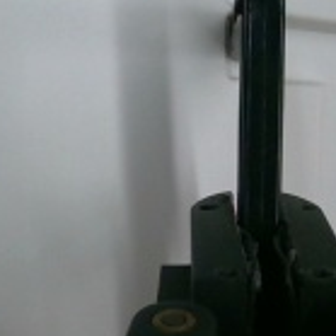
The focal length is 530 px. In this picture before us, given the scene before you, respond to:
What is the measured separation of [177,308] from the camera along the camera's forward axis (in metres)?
0.07

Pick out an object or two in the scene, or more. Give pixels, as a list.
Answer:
- thin black handle (259, 78)

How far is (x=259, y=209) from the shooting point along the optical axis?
0.09 m

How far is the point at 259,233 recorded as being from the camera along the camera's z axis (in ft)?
0.31

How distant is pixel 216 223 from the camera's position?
0.10 metres

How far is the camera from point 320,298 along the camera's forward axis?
0.246 feet

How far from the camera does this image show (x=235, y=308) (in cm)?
7.7
